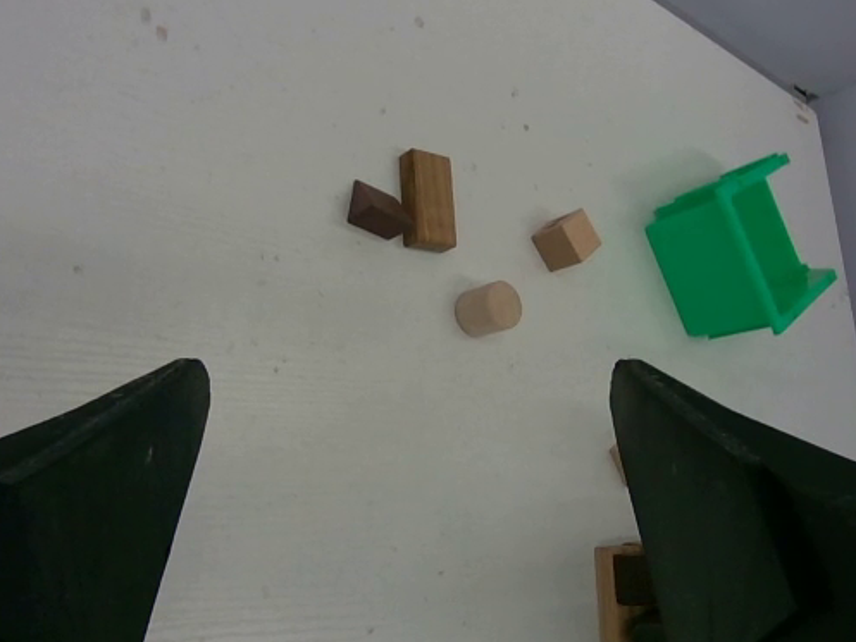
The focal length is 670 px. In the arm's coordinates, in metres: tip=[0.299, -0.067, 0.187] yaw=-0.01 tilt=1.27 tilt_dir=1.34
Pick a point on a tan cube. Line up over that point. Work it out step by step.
Tan cube: pixel (565, 238)
Where the gripper would land: (164, 475)
Offset right in the picture ≈ 0.230 m
Offset up in the picture ≈ 0.165 m
Picture right, in the arm's axes = (cos(yaw), sin(yaw)) = (cos(-0.01), sin(-0.01)) = (1.000, -0.010)
Picture up, in the arm's axes = (-sin(yaw), cos(yaw)) = (0.010, 1.000)
Move = offset right * picture right + offset up * picture up = 0.230 * (1.000, -0.010) + 0.165 * (0.010, 1.000) = (0.232, 0.163) m
Target = tip + move = (0.299, -0.067) + (0.232, 0.163) = (0.531, 0.096) m
Length of the move = sqrt(0.232^2 + 0.163^2) = 0.284 m
Already lined up (within 0.02 m)? 0.284 >= 0.02, so no
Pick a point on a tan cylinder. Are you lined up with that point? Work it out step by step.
Tan cylinder: pixel (484, 308)
Where the gripper would land: (164, 475)
Offset right in the picture ≈ 0.162 m
Offset up in the picture ≈ 0.102 m
Picture right, in the arm's axes = (cos(yaw), sin(yaw)) = (cos(-0.01), sin(-0.01)) = (1.000, -0.010)
Picture up, in the arm's axes = (-sin(yaw), cos(yaw)) = (0.010, 1.000)
Move = offset right * picture right + offset up * picture up = 0.162 * (1.000, -0.010) + 0.102 * (0.010, 1.000) = (0.163, 0.100) m
Target = tip + move = (0.299, -0.067) + (0.163, 0.100) = (0.462, 0.033) m
Length of the move = sqrt(0.163^2 + 0.100^2) = 0.191 m
Lined up (within 0.02 m)? 0.191 >= 0.02, so no
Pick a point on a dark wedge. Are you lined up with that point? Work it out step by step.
Dark wedge: pixel (379, 212)
Where the gripper would land: (164, 475)
Offset right in the picture ≈ 0.091 m
Offset up in the picture ≈ 0.145 m
Picture right, in the arm's axes = (cos(yaw), sin(yaw)) = (cos(-0.01), sin(-0.01)) = (1.000, -0.010)
Picture up, in the arm's axes = (-sin(yaw), cos(yaw)) = (0.010, 1.000)
Move = offset right * picture right + offset up * picture up = 0.091 * (1.000, -0.010) + 0.145 * (0.010, 1.000) = (0.092, 0.144) m
Target = tip + move = (0.299, -0.067) + (0.092, 0.144) = (0.391, 0.077) m
Length of the move = sqrt(0.092^2 + 0.144^2) = 0.171 m
Lined up (within 0.02 m)? 0.171 >= 0.02, so no
